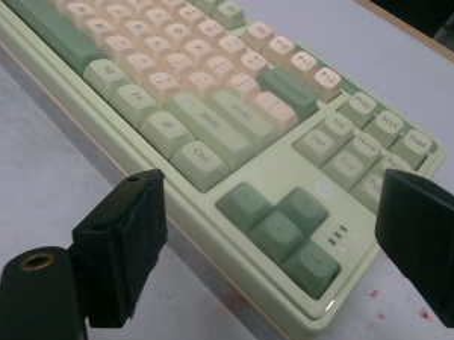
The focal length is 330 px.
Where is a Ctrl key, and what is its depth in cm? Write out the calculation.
Location: (195, 162)
Opposite edges: (183, 148), (216, 181)
Apparent size = sqrt((216 - 183)^2 + (181 - 148)^2) = 47 px
Real size: about 2.1 cm
Distance from the camera = focal length * real size / apparent size = 330 * 2.1 / 47 = 14.7 cm
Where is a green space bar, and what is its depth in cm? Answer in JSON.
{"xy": [68, 43], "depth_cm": 17.4}
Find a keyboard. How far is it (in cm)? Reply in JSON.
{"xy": [205, 100], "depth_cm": 17.7}
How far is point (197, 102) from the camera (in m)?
0.168
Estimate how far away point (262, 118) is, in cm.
17.9
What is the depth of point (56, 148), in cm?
16.5
